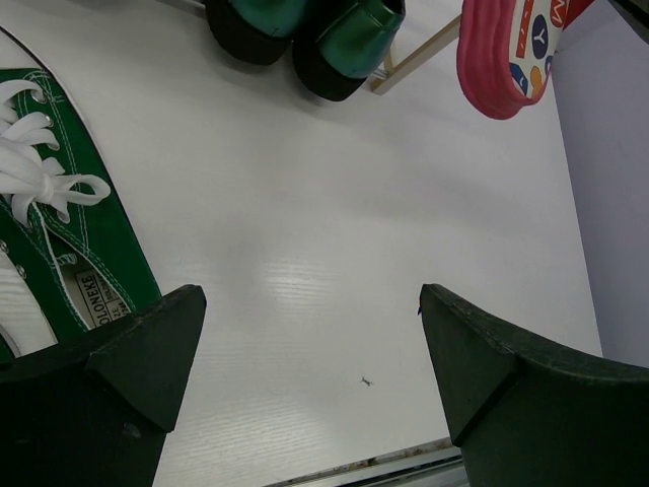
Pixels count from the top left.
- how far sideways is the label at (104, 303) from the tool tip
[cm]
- 14.5 cm left
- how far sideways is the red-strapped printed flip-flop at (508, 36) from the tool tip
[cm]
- 11.7 cm right
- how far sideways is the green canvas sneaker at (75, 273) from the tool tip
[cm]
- 16.2 cm left
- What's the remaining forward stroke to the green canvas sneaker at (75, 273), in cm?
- 7.2 cm
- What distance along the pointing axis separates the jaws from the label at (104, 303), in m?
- 0.058 m
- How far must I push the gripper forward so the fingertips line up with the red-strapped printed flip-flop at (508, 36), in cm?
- 17.0 cm
